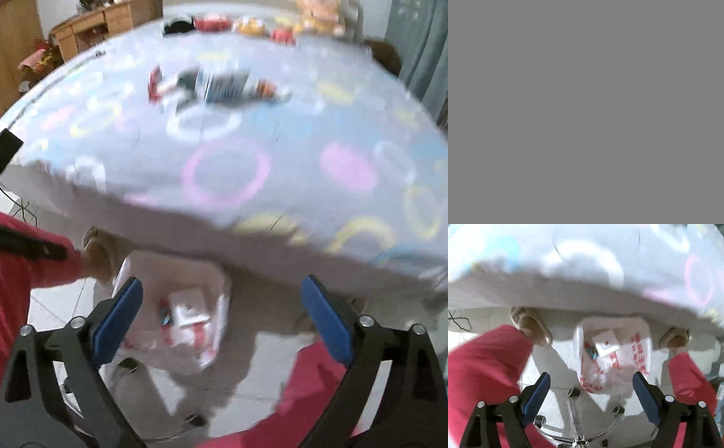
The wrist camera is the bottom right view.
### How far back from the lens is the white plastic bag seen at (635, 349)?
42.9 cm

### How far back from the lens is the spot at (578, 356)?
33.8 cm

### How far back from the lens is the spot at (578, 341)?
33.7 cm

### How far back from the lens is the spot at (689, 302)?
14.4 cm

